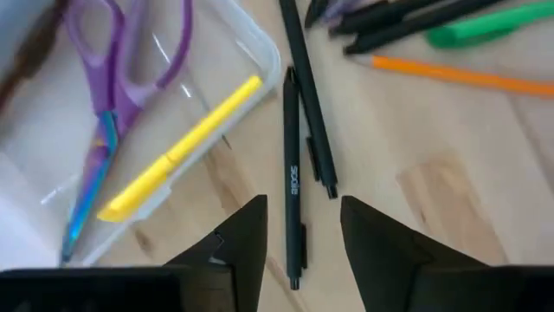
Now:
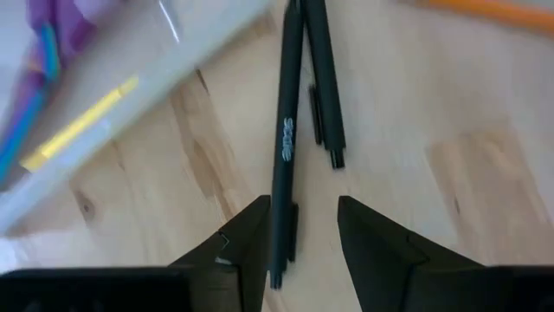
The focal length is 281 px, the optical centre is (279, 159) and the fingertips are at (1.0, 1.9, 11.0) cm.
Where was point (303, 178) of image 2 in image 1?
[308, 208]
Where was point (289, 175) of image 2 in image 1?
[298, 207]
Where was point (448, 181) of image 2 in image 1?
[415, 199]
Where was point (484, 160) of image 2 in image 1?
[439, 182]
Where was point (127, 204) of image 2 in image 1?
[176, 236]
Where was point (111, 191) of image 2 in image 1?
[163, 228]
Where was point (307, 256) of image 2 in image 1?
[317, 265]
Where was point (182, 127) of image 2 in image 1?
[213, 178]
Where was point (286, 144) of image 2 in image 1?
[293, 184]
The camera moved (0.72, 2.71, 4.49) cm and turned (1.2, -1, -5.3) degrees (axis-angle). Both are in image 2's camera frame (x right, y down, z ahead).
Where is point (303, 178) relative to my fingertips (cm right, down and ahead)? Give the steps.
In image 1: (308, 208)
Lens distortion: small
Corrected for the turn = (308, 208) rotated by (-1.2, 1, 5.3) degrees = (308, 217)
Disparity in y = 217 - 178 = 39 px
Pixels from centre = 217 - 159 = 58 px
Depth = (focal length * move down - pixels from centre * move ahead) / disparity = (281 * 2.71 - 58 * 4.49) / 39 = (761.51 - 260.42) / 39 = 501.09 / 39 = 12.8 cm
Right of the camera = (x - centre x) * depth / focal length = (303 - 279) * 12.8 / 281 = 1.1 cm
Down from the camera = (y - centre y) * depth / focal length = (178 - 159) * 12.8 / 281 = 0.9 cm
From the fingertips = (right, down, depth) - fingertips = (1.1, 0.9, 12.8) - (1.0, 1.9, 11.0) = (0.1, -1.0, 1.8) cm
Between the fingers? no
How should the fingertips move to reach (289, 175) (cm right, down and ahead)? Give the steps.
In image 1: (298, 207)
Lens distortion: small
Corrected for the turn = (298, 207) rotated by (-1.2, 1, 5.3) degrees = (298, 215)
Disparity in y = 215 - 175 = 40 px
Pixels from centre = 215 - 159 = 56 px
Depth = (focal length * move down - pixels from centre * move ahead) / disparity = (281 * 2.71 - 56 * 4.49) / 40 = (761.51 - 251.44) / 40 = 510.07 / 40 = 12.8 cm
Right of the camera = (x - centre x) * depth / focal length = (289 - 279) * 12.8 / 281 = 0.5 cm
Down from the camera = (y - centre y) * depth / focal length = (175 - 159) * 12.8 / 281 = 0.7 cm
From the fingertips = (right, down, depth) - fingertips = (0.5, 0.7, 12.8) - (1.0, 1.9, 11.0) = (-0.5, -1.2, 1.8) cm
Between the fingers? no
